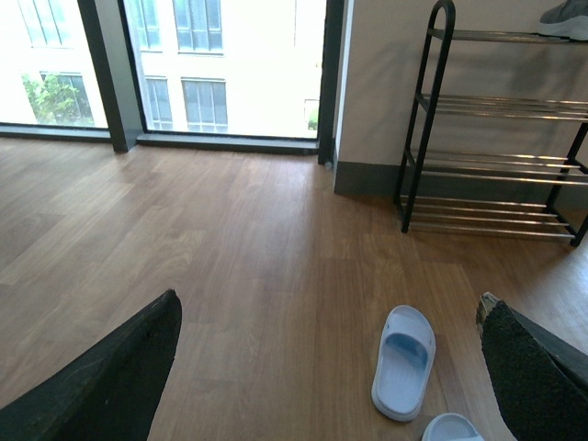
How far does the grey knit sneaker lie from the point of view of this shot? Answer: 80.7cm
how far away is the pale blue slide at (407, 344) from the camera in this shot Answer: 67.8cm
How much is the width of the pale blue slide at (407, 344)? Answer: 9.0cm
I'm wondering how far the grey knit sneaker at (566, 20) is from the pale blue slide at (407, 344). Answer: 79.0cm
